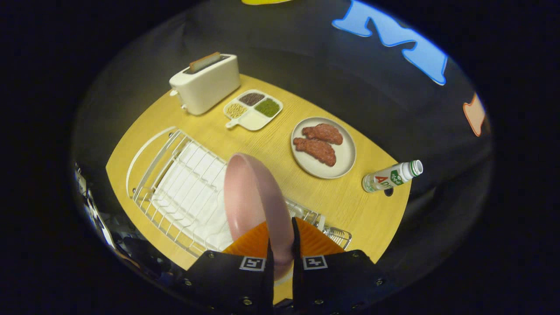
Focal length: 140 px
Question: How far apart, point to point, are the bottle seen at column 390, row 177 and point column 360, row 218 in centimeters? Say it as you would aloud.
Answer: Sixteen centimetres

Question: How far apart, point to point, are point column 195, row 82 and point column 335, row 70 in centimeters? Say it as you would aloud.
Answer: Forty-two centimetres

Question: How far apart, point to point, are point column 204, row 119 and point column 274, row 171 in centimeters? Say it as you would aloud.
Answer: Thirty centimetres

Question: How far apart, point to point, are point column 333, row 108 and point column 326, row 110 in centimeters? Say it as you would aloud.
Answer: Three centimetres

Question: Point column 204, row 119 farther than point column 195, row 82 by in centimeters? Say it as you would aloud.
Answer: Twelve centimetres

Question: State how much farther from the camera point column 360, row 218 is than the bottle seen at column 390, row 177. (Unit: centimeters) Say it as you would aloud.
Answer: Seven centimetres

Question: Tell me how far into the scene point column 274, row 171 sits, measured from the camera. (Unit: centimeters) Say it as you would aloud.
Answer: Thirty-five centimetres

